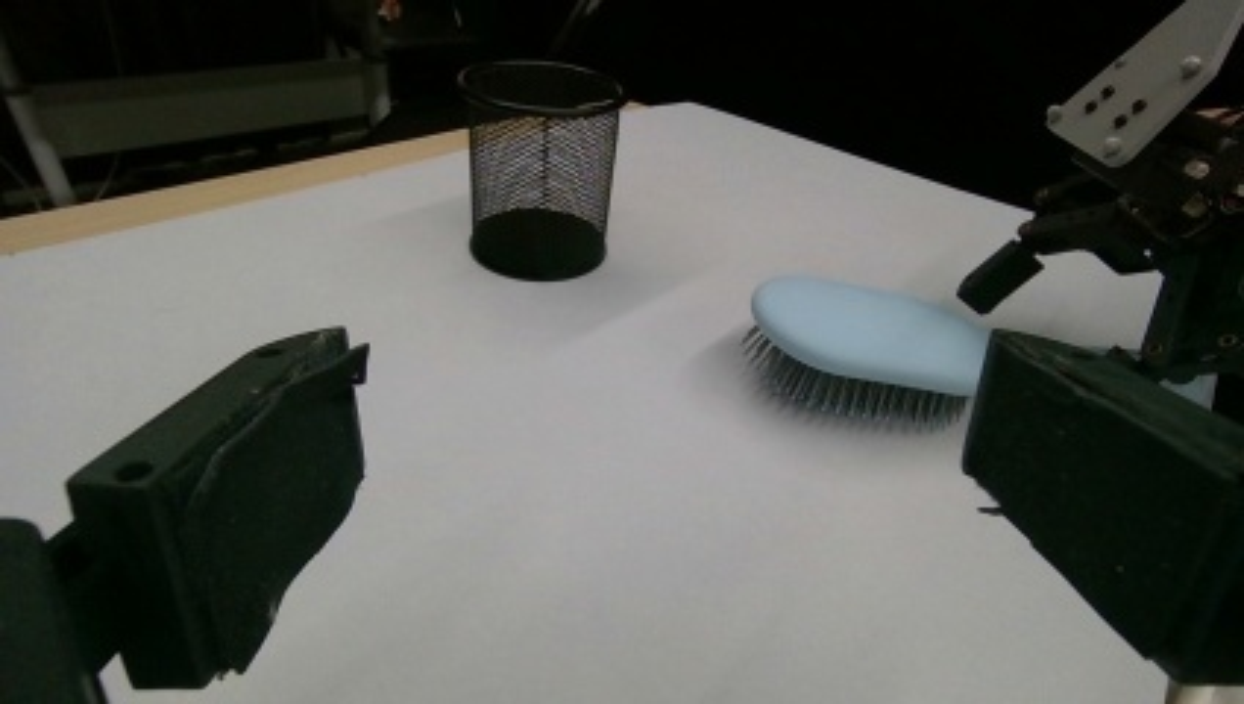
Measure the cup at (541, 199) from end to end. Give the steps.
True size ~ 12.6 cm
Opposite edges: (541, 63), (541, 280)
Size in pixels = 280 - 63 = 217 px
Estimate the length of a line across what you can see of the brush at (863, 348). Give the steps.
True size ~ 6.2 cm
Opposite edges: (851, 414), (875, 291)
Size in pixels = sqrt((875 - 851)**2 + (414 - 291)**2) = 125 px
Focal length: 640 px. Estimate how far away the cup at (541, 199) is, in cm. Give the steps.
Depth = focal length * true size / size in pixels = 640 * 12.6 / 217 = 37.2 cm
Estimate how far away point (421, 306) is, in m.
0.332
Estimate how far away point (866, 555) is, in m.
0.234
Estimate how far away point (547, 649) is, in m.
0.193
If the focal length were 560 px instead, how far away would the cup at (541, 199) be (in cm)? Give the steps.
Depth = focal length * true size / size in pixels = 560 * 12.6 / 217 = 32.5 cm
